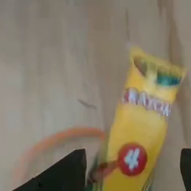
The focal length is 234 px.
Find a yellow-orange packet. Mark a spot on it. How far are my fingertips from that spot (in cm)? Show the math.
Where the fingertips would meet: at (134, 156), depth ≈ 11.0 cm
Yellow-orange packet: at (138, 139), depth ≈ 10.8 cm
Forward = object depth - fingertip depth = 10.8 - 11.0 = -0.2 cm
Right of the fingertips ≈ 0.1 cm
Down from the fingertips ≈ -0.8 cm
Total distance = √(forward² + right² + down²) = √((-0.2)² + 0.1² + (-0.8)²) = 0.8 cm
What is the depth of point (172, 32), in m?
0.16
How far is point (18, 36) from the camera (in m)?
0.16
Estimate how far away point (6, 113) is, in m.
0.15
